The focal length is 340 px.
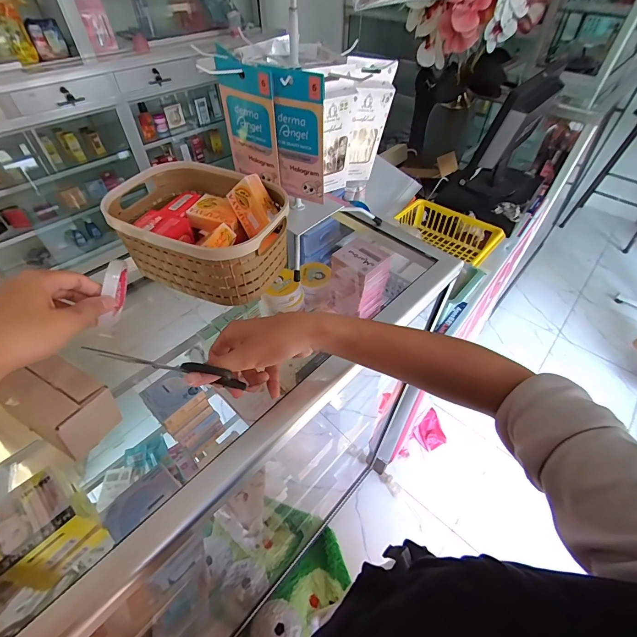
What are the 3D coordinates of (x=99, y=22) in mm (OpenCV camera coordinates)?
(-893, -1208, 1387)

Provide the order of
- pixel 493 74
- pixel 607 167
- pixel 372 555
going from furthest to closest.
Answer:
pixel 607 167 → pixel 372 555 → pixel 493 74

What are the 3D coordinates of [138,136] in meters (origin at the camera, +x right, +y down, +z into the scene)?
(-0.799, -0.809, 1.512)

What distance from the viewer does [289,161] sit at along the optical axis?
1.377 ft

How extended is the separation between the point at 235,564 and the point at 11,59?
1.921 meters

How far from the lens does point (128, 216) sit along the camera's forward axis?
0.455 metres

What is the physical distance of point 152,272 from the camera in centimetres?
44.5

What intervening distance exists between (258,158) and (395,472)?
122.1 centimetres

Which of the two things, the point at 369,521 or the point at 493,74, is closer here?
the point at 493,74

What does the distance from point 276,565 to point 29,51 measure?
2.063 meters

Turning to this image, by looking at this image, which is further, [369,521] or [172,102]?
[172,102]

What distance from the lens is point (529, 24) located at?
0.873 m

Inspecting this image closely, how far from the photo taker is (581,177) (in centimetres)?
190.4

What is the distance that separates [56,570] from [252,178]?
55.2 centimetres

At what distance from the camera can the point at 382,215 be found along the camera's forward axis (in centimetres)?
99.7

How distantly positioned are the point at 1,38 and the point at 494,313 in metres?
2.345

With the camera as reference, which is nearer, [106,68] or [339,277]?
[339,277]

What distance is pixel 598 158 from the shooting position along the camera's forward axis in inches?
69.68

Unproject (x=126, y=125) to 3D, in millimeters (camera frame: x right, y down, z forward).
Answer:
(-825, -831, 1461)

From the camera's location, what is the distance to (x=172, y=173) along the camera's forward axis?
0.468m

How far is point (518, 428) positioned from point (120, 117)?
70.66 inches

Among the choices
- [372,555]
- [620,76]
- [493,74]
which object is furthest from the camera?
[620,76]

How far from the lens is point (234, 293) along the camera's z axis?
41.8 cm
